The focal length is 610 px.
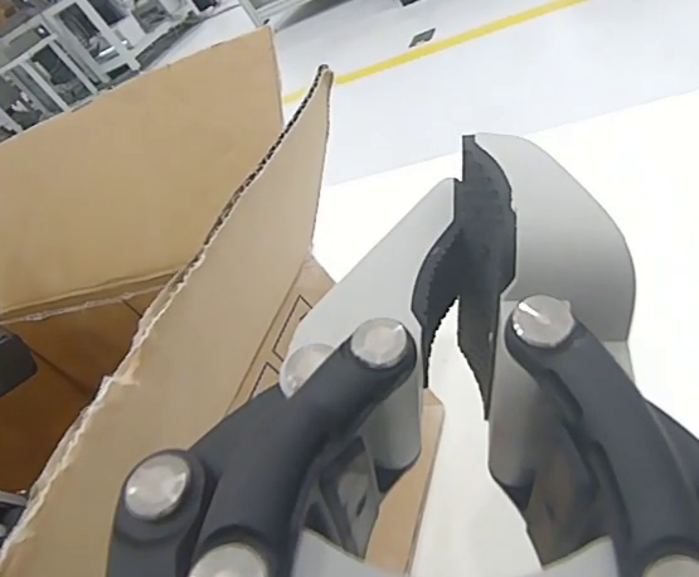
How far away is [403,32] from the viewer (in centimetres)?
276.7

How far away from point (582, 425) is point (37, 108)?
18.831 ft

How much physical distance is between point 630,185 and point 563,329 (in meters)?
0.410

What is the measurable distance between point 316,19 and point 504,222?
3850 millimetres

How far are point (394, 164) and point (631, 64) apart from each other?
2.754ft

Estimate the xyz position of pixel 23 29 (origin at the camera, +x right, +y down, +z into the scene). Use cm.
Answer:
(-245.1, -192.6, 471.5)

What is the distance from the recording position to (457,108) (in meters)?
2.052

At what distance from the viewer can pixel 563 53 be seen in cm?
191.3

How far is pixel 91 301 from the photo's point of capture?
447 mm

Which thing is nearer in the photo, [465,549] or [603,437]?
[603,437]

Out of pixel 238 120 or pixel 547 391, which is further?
pixel 238 120

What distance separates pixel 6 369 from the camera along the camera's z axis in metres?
0.427

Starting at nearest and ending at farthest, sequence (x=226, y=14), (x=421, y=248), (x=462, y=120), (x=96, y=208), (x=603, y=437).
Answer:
(x=603, y=437), (x=421, y=248), (x=96, y=208), (x=462, y=120), (x=226, y=14)

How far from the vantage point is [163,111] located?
1.296ft

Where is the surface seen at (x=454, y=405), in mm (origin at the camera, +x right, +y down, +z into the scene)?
(67, 77, 412)

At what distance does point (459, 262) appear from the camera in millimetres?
115

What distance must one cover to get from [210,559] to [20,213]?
0.476 metres

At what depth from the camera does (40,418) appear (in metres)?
0.526

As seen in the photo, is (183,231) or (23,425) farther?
(23,425)

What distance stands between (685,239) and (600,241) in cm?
33.9

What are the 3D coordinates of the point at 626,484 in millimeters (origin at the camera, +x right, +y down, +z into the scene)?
(30, 22, 66)

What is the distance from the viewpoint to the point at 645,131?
0.470m

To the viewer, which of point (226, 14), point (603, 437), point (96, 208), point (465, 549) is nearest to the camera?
point (603, 437)
